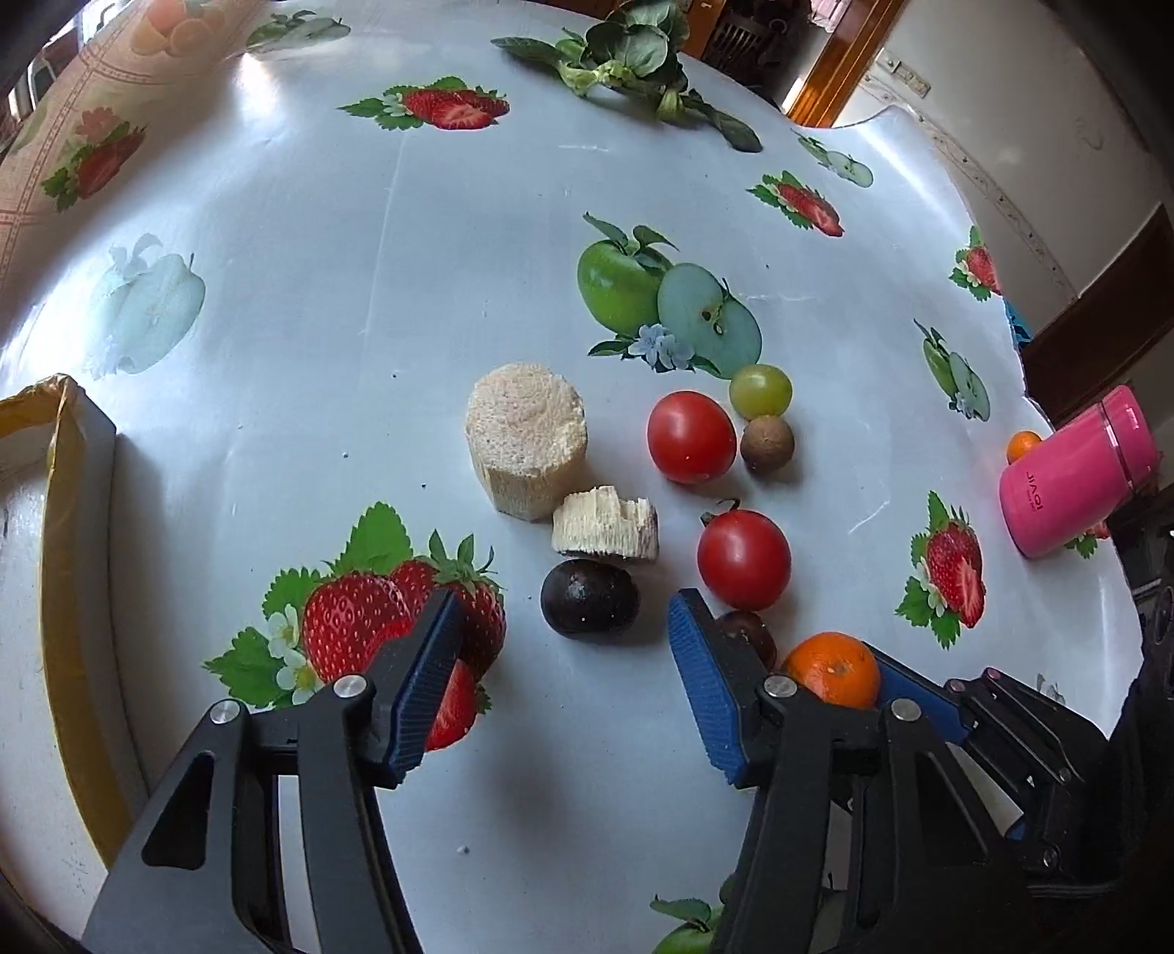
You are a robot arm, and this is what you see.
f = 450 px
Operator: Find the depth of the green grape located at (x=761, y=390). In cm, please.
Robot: 15.8
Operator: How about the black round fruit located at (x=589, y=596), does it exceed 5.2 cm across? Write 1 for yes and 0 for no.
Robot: 0
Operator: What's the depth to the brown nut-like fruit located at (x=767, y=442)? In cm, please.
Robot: 15.2
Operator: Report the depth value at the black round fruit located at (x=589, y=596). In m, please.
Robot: 0.114
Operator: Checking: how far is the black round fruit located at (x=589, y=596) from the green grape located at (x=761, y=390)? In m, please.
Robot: 0.104
